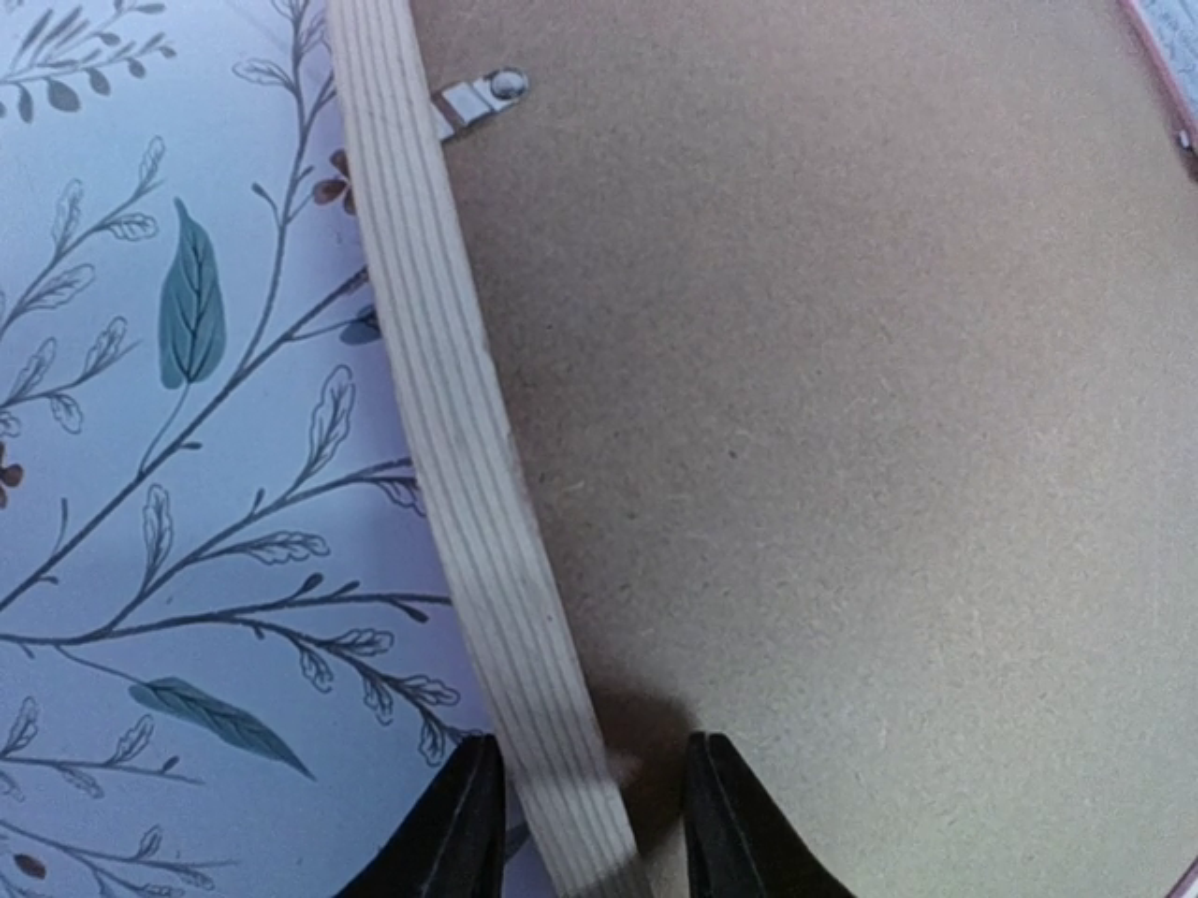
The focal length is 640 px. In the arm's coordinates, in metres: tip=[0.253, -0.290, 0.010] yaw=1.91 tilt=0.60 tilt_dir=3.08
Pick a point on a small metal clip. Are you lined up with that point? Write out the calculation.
Small metal clip: pixel (463, 103)
Where the gripper would land if lowered vertically: (595, 762)
Gap right in the picture ≈ -0.024 m
Gap up in the picture ≈ 0.112 m
Picture right, in the arm's axes = (cos(yaw), sin(yaw)) = (cos(1.91), sin(1.91)) = (-0.333, 0.943)
Picture up, in the arm's axes = (-sin(yaw), cos(yaw)) = (-0.943, -0.333)
Move = gap right × picture right + gap up × picture up = -0.024 × (-0.333, 0.943) + 0.112 × (-0.943, -0.333) = (-0.098, -0.060) m
Goal = tip + move = (0.253, -0.290) + (-0.098, -0.060) = (0.155, -0.350) m
Length of the move = √((-0.098)² + (-0.060)²) = 0.115 m
Lined up (within 0.02 m)? 0.115 ≥ 0.02, so no
